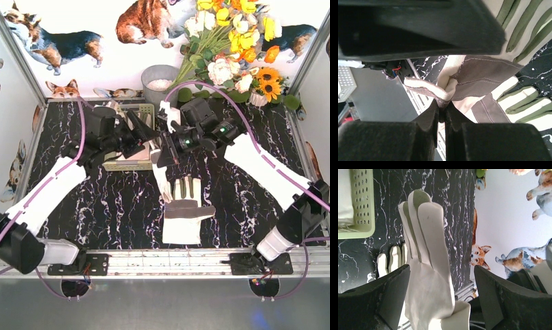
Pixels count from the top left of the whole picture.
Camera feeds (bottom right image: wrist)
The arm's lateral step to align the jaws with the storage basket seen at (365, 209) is 15.1 cm to the left.
